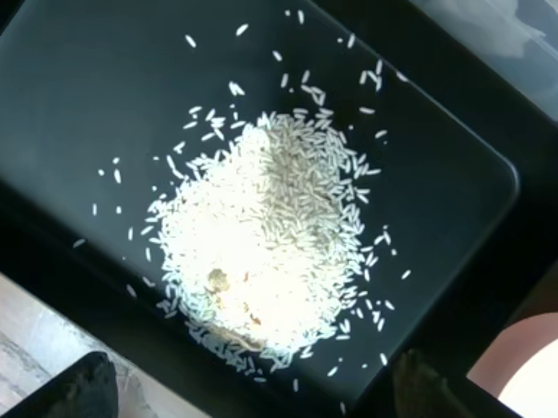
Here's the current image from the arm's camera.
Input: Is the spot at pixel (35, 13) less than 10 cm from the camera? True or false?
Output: false
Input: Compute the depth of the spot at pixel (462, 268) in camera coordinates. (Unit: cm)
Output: around 24 cm
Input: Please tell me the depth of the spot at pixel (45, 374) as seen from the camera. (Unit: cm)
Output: around 23 cm
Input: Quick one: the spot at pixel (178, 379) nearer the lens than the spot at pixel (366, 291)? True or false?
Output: true
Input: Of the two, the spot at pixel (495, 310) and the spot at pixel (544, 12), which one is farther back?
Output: the spot at pixel (495, 310)
